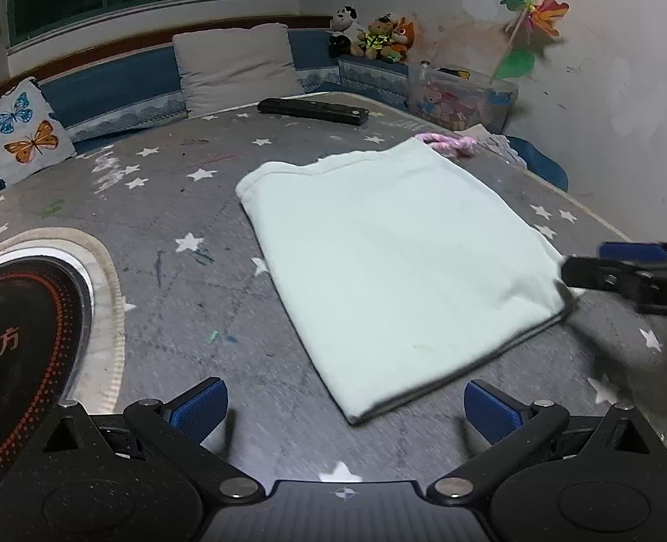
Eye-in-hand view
How far into the scene is the point at (148, 121), counting from the camera? Answer in a sentence.
The depth at the point at (148, 121) is 151.6 cm.
How far into the scene is the point at (200, 176), counting from the camera? Answer in a sentence.
The depth at the point at (200, 176) is 35.1 cm.
How far into the scene is the point at (284, 70), counting from the camera? Answer in a sentence.
The depth at the point at (284, 70) is 164.2 cm.
